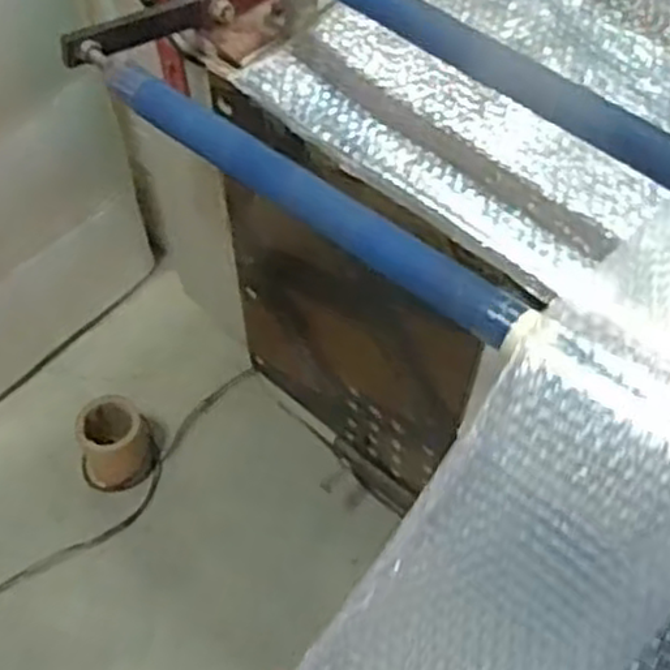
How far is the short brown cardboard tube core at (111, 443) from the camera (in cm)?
143.4
